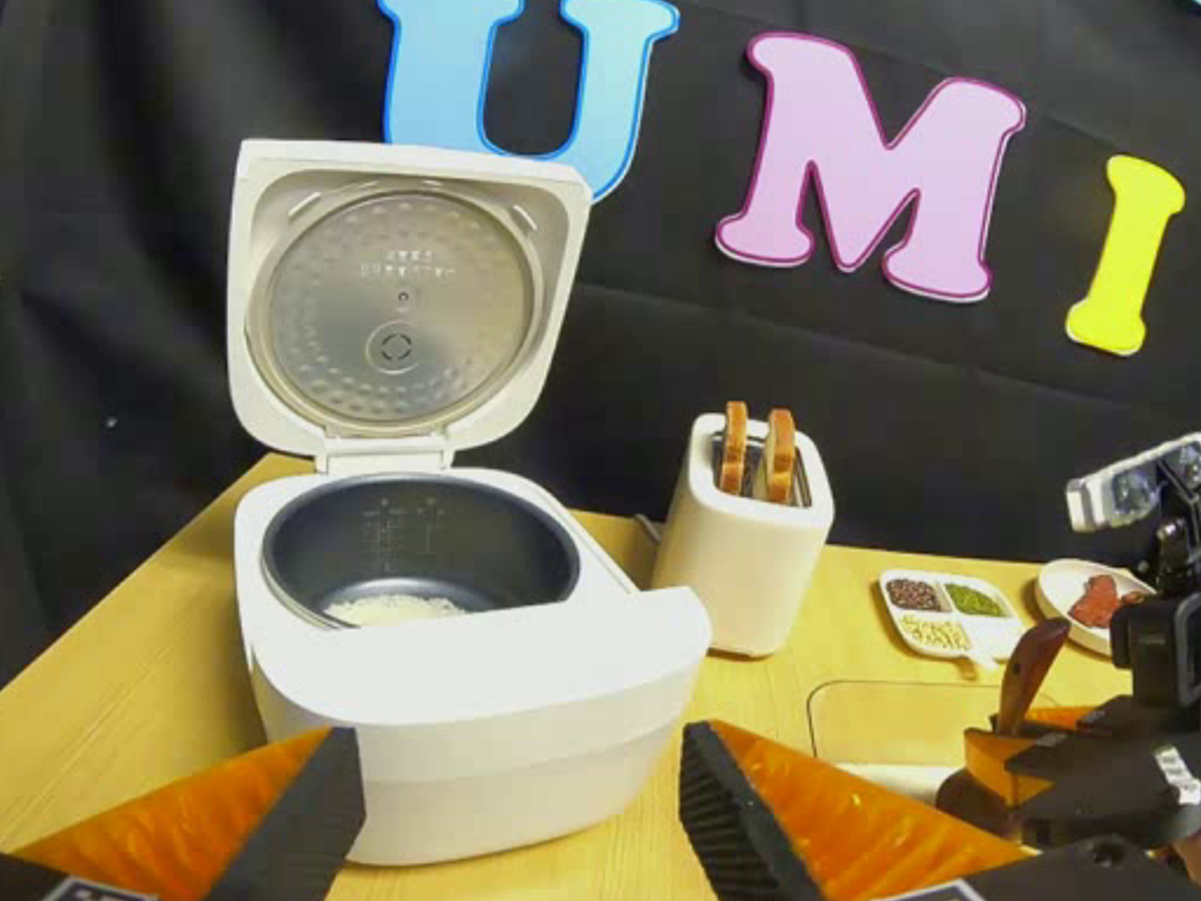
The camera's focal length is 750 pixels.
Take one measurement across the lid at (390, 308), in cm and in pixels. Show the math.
True span ≈ 22.8 cm
Edges: (229, 298), (559, 319)
Span in pixels = √((559 - 229)² + (319 - 298)²) = 331 px
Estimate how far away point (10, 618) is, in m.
0.879
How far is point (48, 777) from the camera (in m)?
0.346
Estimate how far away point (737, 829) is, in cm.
10.3
